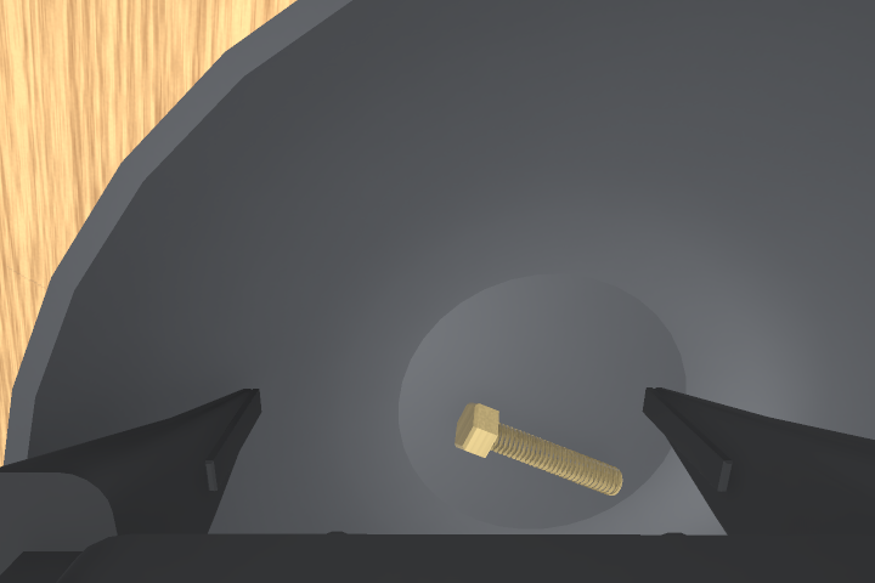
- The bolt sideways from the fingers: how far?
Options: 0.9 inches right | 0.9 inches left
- 0.9 inches right
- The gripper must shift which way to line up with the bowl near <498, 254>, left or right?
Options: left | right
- right
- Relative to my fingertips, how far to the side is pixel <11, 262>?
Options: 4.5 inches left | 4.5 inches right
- 4.5 inches left
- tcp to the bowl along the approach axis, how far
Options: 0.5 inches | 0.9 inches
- 0.9 inches
